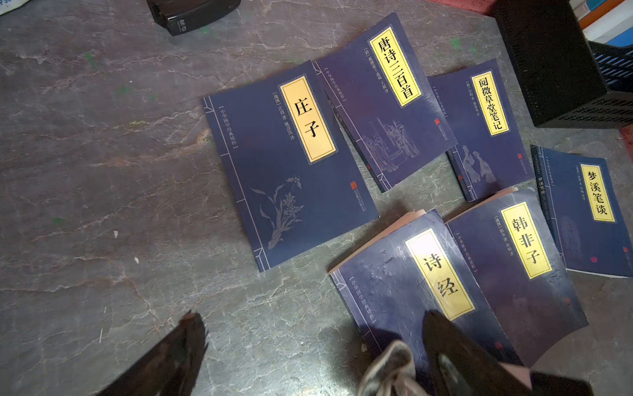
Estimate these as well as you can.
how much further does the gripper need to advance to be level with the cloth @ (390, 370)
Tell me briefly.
The axial distance from the jaws to the cloth @ (390, 370) is 5.7 cm.
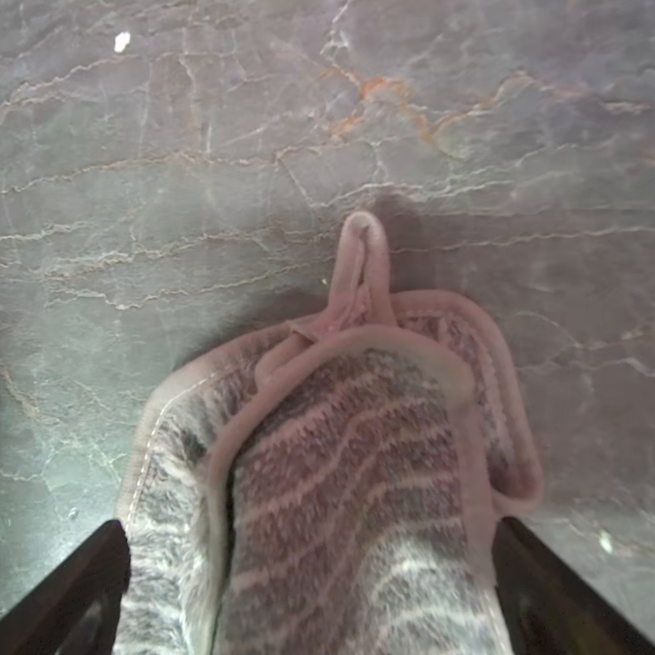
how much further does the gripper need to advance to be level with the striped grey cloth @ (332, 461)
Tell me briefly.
The axial distance from the jaws to the striped grey cloth @ (332, 461) is 2.0 cm.
